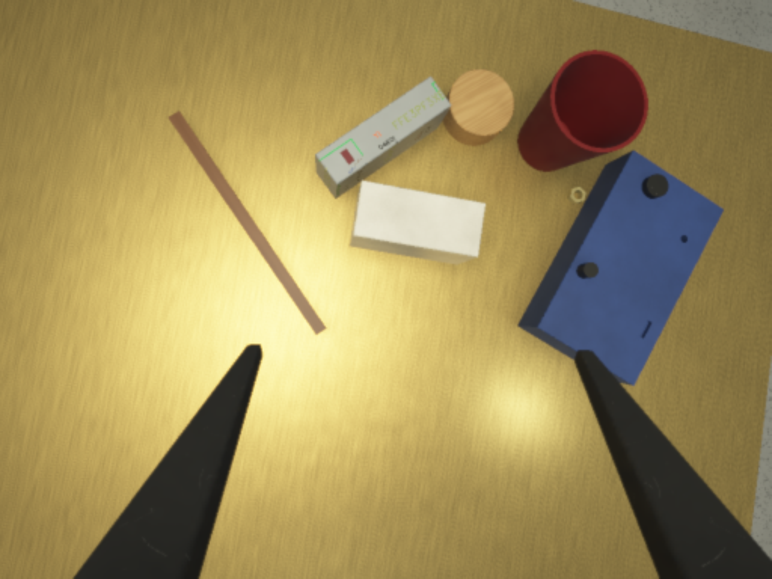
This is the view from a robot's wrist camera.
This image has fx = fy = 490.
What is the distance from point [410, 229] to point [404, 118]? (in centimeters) 9 cm
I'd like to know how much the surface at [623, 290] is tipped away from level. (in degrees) 0 degrees
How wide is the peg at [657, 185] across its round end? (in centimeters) 2 cm
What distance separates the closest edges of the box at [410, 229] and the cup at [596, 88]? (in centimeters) 7 cm
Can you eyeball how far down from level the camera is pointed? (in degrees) 82 degrees
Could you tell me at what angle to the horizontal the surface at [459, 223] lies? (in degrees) 0 degrees
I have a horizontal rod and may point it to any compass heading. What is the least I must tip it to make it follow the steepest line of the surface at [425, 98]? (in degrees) 0 degrees
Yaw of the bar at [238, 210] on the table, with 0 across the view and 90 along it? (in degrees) 56 degrees
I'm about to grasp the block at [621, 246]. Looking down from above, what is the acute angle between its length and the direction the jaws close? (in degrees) 61 degrees
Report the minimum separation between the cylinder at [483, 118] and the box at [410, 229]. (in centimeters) 6 cm
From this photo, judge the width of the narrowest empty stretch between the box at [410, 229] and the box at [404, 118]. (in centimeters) 1 cm
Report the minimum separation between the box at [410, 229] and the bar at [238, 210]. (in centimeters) 5 cm
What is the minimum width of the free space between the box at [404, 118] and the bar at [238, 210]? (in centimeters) 6 cm
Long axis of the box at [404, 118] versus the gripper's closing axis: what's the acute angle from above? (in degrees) 38 degrees
